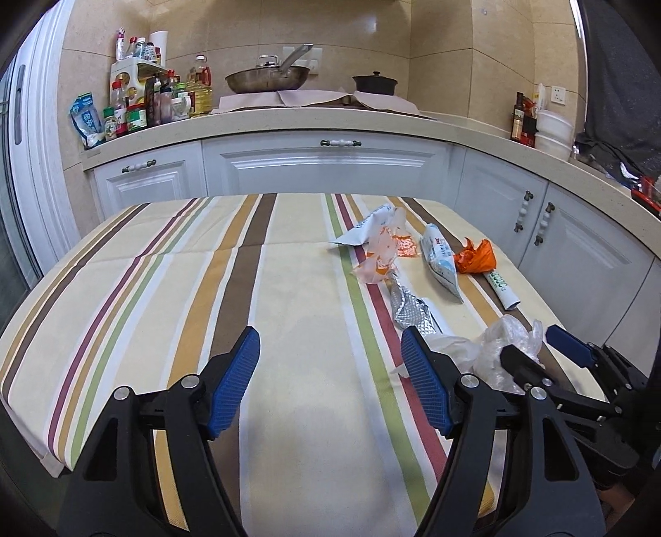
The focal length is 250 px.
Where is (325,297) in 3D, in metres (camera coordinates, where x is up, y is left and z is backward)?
(-0.029, 0.006, -0.248)

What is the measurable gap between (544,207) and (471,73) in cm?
63.1

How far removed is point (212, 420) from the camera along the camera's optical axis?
61 millimetres

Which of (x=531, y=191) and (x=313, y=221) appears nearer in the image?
(x=313, y=221)

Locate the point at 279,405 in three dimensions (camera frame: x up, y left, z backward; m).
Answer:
(-0.094, 0.036, -0.153)

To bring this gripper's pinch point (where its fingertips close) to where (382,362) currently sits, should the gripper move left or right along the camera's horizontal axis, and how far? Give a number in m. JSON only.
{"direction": "right", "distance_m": 0.040}

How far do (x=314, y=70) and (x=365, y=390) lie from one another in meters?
1.264

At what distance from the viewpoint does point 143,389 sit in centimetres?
14.2

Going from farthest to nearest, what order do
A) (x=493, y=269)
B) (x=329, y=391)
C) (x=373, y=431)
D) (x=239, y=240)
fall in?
1. (x=239, y=240)
2. (x=493, y=269)
3. (x=329, y=391)
4. (x=373, y=431)

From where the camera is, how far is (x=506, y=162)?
555 mm

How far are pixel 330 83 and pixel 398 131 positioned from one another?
0.625 metres

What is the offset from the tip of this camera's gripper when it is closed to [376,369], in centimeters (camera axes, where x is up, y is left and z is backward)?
(-4.3, -3.4, -5.1)

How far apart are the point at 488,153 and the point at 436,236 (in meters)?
0.549

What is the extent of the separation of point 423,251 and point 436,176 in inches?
24.58

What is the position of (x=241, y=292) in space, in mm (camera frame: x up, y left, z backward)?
(-26, 92, -246)

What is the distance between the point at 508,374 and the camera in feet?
0.413

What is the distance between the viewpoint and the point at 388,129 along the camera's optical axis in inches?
26.27

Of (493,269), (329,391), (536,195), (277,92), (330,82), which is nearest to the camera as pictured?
(329,391)

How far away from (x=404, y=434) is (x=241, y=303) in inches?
7.14

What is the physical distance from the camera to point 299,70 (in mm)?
688

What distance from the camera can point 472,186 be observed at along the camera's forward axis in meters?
0.717

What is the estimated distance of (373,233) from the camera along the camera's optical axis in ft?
1.063

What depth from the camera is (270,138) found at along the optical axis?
62.1 cm

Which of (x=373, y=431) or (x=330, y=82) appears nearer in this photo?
(x=373, y=431)

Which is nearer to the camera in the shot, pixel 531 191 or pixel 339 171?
pixel 531 191

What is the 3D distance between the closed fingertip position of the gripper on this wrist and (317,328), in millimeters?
86

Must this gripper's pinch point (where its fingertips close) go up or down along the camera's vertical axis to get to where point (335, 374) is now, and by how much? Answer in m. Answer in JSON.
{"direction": "down", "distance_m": 0.044}
